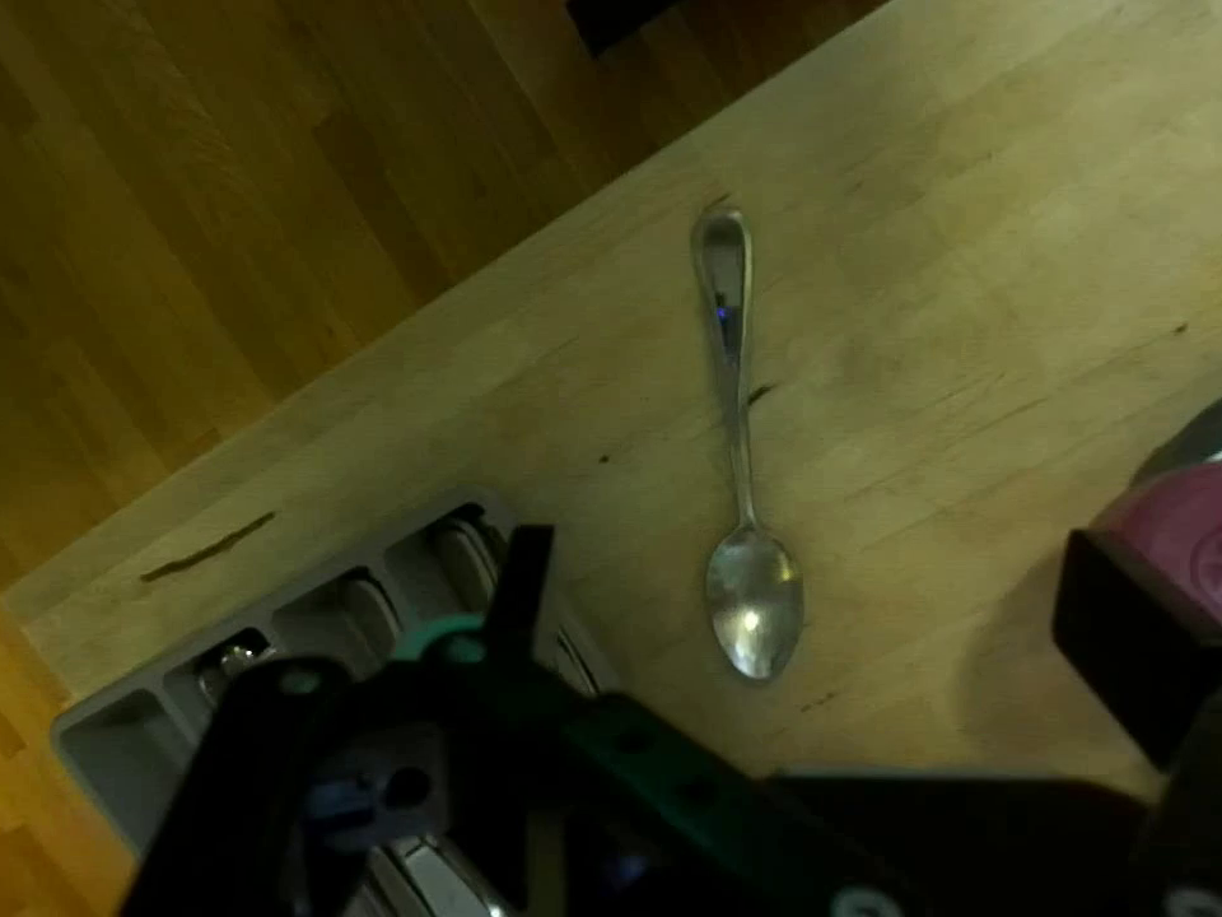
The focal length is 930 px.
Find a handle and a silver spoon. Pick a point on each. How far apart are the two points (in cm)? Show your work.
Handle: pixel (718, 231), depth: about 37.0 cm
Silver spoon: pixel (752, 577), depth: about 39.1 cm
Gap in the image plane: about 14.1 cm
Depth gap = 39.1 - 37.0 = 2.1 cm
Total distance = sqrt(gap in the image plane^2 + depth gap^2) = sqrt(14.1^2 + 2.1^2) = 14.3 cm
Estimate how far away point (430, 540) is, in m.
0.41
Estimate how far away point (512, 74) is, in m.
1.24
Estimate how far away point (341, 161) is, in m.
1.31
